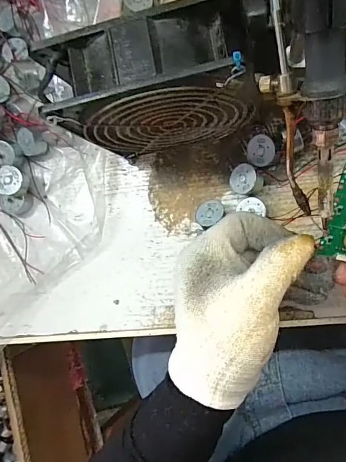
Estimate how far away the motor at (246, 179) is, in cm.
29.4
